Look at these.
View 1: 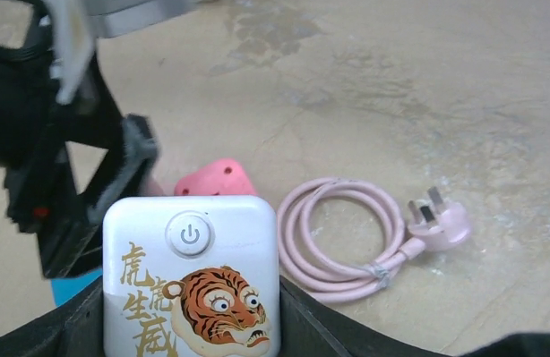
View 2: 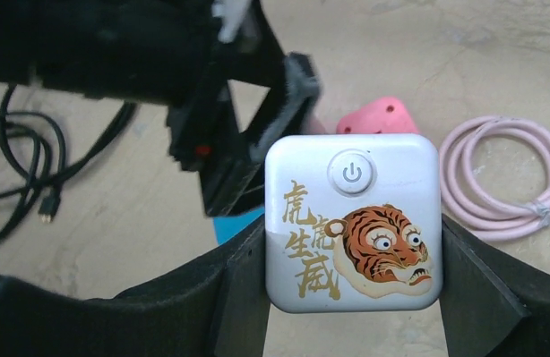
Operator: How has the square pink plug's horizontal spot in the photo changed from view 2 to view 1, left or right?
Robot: Left.
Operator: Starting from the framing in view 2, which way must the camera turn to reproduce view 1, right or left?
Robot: Right.
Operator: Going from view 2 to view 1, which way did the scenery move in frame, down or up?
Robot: Down.
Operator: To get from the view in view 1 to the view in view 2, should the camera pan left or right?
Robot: Left.
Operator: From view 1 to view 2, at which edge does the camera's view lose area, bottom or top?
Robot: Top.
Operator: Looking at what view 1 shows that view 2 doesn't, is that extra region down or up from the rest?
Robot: Up.
